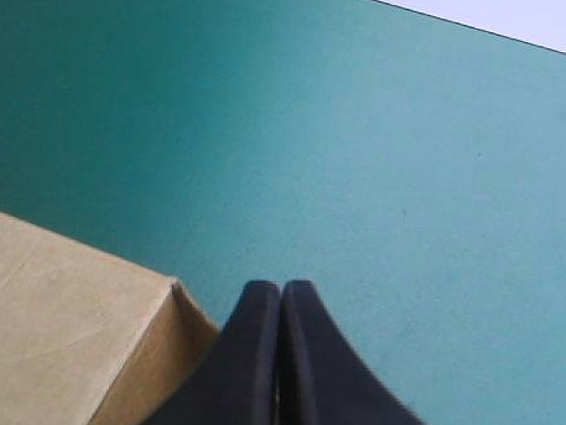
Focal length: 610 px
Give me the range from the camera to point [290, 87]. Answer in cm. 53.3 cm.
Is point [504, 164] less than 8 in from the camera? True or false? False.
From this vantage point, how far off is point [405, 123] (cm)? 52.3 cm.
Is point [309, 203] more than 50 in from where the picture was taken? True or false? False.
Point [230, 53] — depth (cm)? 54.6 cm.
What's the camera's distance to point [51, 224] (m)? 0.463 m.
